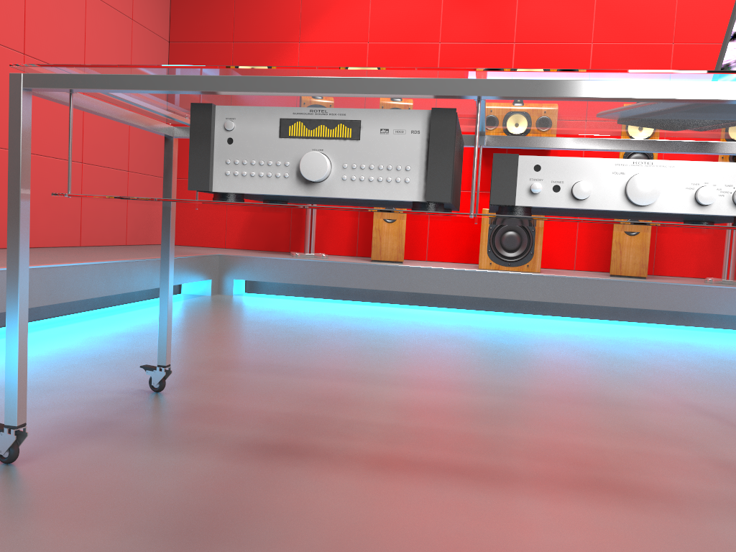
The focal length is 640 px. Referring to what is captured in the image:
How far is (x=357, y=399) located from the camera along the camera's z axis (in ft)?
5.53

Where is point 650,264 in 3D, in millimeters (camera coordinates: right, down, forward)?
(1862, -74, 4208)

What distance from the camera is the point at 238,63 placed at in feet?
15.2

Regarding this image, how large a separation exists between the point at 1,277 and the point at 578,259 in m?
3.41

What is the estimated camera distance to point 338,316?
10.6ft

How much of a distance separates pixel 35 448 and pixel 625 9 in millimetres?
4258

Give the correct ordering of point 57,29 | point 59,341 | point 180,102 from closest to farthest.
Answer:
point 180,102 < point 59,341 < point 57,29

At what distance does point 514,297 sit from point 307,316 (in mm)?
1207

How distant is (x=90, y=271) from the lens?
104 inches

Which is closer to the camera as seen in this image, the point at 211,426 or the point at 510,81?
the point at 510,81

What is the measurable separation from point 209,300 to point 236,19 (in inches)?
88.2

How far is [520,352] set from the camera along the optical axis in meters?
2.50

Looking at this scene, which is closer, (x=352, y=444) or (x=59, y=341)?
(x=352, y=444)

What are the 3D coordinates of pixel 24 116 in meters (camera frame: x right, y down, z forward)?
(-0.58, -0.27, 1.07)

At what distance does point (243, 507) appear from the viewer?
1008 mm

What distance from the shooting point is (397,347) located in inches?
97.1

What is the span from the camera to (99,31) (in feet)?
12.8

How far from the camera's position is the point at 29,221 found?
1.10 m

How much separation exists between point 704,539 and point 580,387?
98 cm

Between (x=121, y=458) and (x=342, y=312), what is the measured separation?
2263 millimetres

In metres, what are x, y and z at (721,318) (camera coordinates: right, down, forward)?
(2.00, 0.24, 3.60)

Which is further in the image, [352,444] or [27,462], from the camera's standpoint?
[352,444]

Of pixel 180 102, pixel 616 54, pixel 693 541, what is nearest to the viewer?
pixel 693 541
